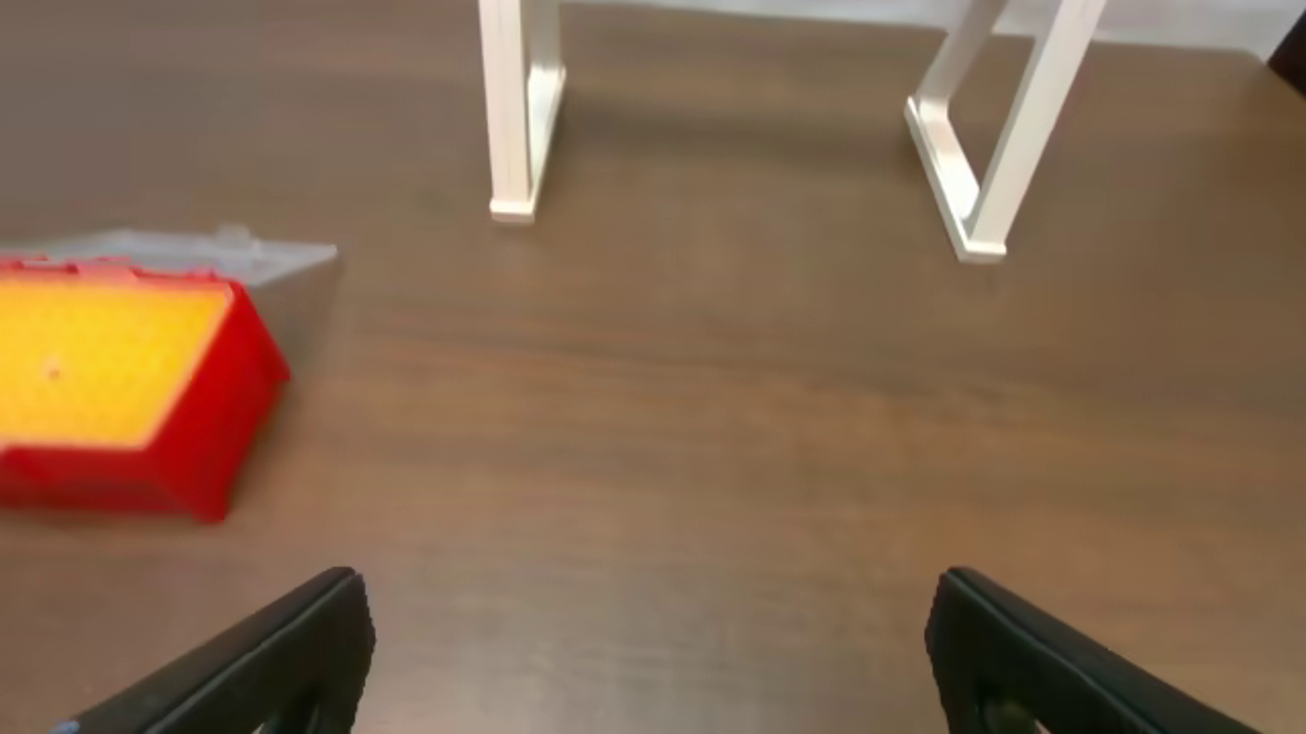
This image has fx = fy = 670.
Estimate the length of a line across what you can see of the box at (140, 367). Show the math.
Actual size ~ 9.8 cm
Opposite edges: (128, 509), (149, 272)
Size in the image = sqrt((149 - 128)**2 + (509 - 272)**2) = 238 px
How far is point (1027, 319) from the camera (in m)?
0.38
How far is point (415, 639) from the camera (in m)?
0.25
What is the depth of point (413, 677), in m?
0.24
